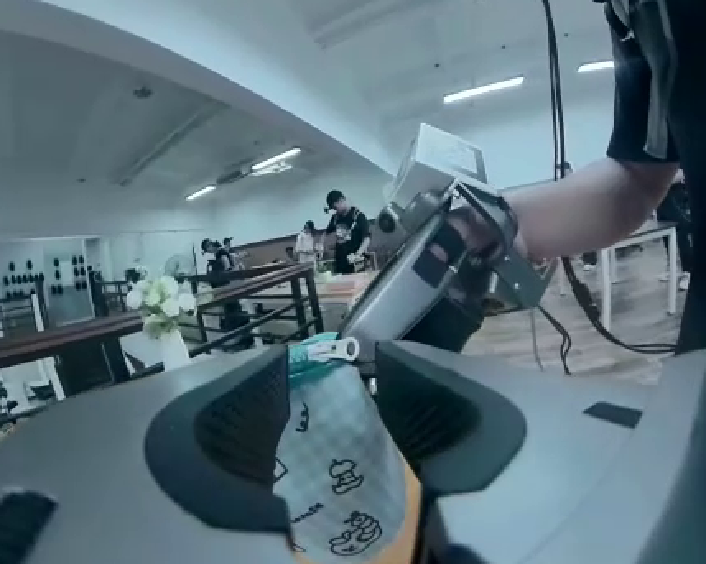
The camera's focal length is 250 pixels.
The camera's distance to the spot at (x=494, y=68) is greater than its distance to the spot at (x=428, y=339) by 270 centimeters.
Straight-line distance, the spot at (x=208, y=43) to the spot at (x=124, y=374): 163 centimeters.
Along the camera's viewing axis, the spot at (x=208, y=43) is 81 centimeters out.
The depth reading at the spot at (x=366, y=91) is 322 centimeters.
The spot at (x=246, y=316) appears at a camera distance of 232 centimeters.
